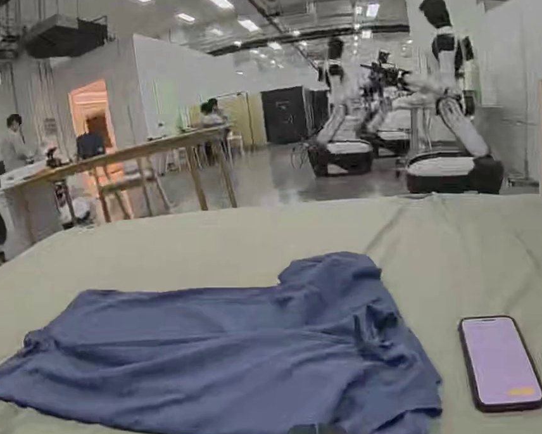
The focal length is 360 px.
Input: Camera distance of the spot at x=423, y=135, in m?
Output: 4.139m.
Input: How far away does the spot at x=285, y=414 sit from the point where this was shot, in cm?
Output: 31.2cm.
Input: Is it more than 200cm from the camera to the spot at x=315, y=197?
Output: Yep.
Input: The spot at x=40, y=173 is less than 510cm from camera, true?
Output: Yep.
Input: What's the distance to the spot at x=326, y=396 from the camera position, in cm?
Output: 32.3cm.
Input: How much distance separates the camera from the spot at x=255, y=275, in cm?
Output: 67.5cm.
